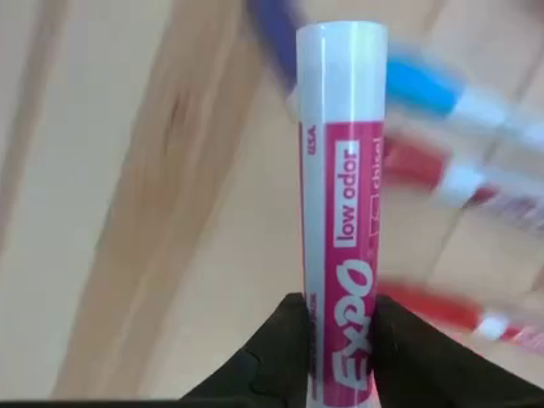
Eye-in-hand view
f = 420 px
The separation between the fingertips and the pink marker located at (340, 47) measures 6.2cm.
